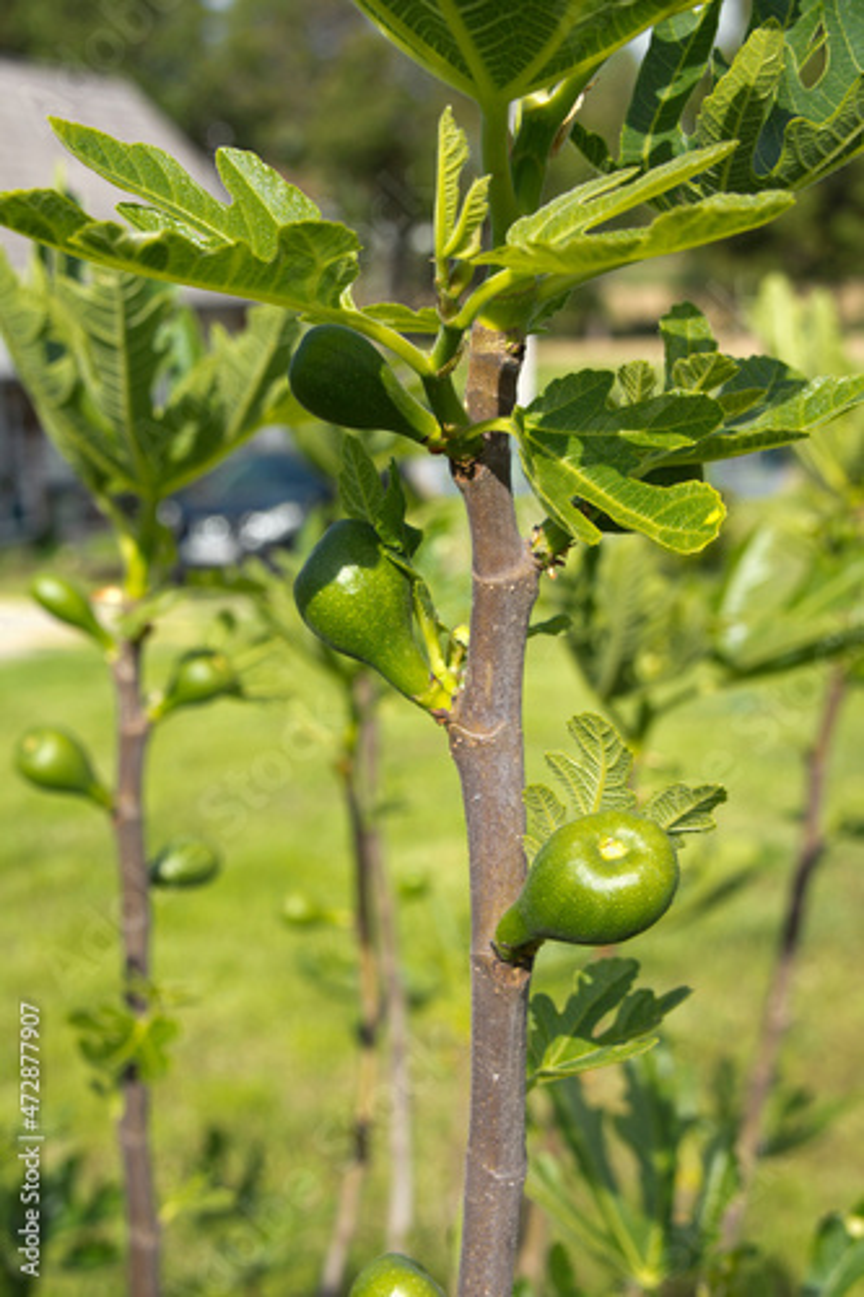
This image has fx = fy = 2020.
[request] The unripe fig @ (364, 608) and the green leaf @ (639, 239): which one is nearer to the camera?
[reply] The green leaf, by the look of it.
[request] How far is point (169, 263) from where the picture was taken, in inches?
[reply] Around 19 inches.
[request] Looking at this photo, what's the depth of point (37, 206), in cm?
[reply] I'd estimate 48 centimetres.
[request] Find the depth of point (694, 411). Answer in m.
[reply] I'd say 0.53 metres.
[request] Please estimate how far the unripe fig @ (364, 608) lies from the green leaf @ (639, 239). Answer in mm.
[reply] That's roughly 139 millimetres.
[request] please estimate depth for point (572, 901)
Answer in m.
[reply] Maybe 0.51 metres.
